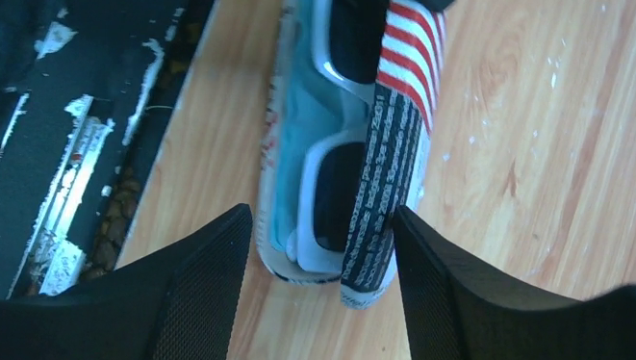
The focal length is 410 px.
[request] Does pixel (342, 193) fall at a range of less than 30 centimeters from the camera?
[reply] Yes.
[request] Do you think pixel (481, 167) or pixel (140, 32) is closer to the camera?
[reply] pixel (140, 32)
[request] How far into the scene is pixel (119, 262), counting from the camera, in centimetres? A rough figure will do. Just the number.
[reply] 18
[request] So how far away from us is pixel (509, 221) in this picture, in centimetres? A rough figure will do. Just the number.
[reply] 26
